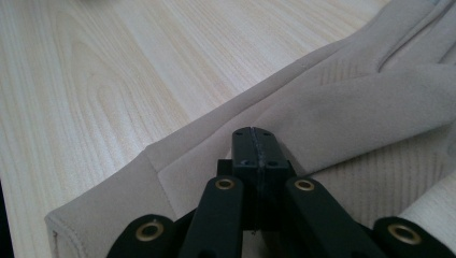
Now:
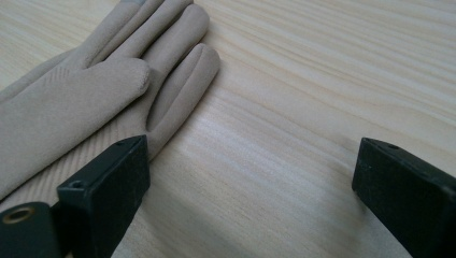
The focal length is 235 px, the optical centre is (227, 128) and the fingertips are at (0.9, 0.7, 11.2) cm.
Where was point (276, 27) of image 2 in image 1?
out of view
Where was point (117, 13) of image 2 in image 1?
[411, 12]
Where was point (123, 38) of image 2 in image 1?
[408, 39]
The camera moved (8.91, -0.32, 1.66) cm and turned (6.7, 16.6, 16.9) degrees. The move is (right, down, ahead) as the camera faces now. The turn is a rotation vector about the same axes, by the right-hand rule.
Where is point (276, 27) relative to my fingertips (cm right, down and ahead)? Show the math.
In image 1: out of view, so can't triangulate
Depth by eye: about 14.9 cm
Right of the camera = (x - centre x) * depth / focal length = (276 - 227) * 14.9 / 235 = 3.1 cm
Down from the camera = (y - centre y) * depth / focal length = (27 - 128) * 14.9 / 235 = -6.4 cm
Offset = (right, down, depth) - fingertips = (3.1, -6.4, 14.9) - (0.9, 0.7, 11.2) = (2.2, -7.1, 3.7) cm
If I closed now, would that point be between the fingertips? no
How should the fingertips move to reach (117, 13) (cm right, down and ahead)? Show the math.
In image 1: (411, 12)
Lens distortion: small
Corrected for the turn = (411, 12) rotated by (-6.7, -16.6, -16.9) degrees = (285, 27)
Parallax in x = 285 - 117 = 168 px
Pixels from centre = 285 - 227 = 58 px
Depth = (focal length * move right - pixels from centre * move ahead) / parallax = (235 * 8.91 - 58 * 1.66) / 168 = (2093.85 - 96.28) / 168 = 1997.57 / 168 = 11.9 cm
Right of the camera = (x - centre x) * depth / focal length = (117 - 227) * 11.9 / 235 = -5.6 cm
Down from the camera = (y - centre y) * depth / focal length = (13 - 128) * 11.9 / 235 = -5.8 cm
Offset = (right, down, depth) - fingertips = (-5.6, -5.8, 11.9) - (0.9, 0.7, 11.2) = (-6.5, -6.5, 0.7) cm
If I closed now, would that point be between the fingertips? no
